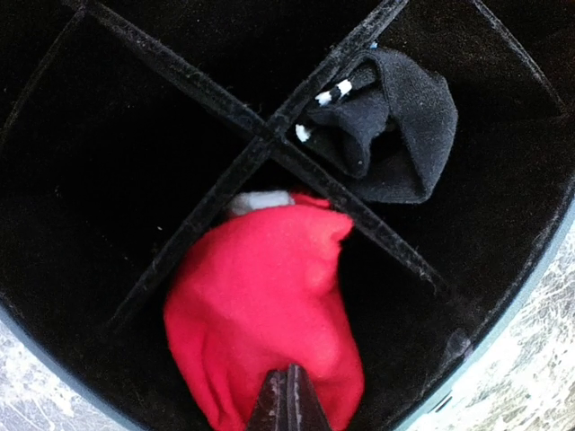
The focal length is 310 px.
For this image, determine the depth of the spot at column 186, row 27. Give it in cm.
12.1cm
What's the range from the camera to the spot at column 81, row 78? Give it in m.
0.093m
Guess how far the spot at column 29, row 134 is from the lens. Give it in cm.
8.6cm
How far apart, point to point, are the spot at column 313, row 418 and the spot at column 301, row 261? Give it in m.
0.043m
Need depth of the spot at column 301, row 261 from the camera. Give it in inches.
3.4in
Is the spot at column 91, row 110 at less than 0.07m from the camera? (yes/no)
no
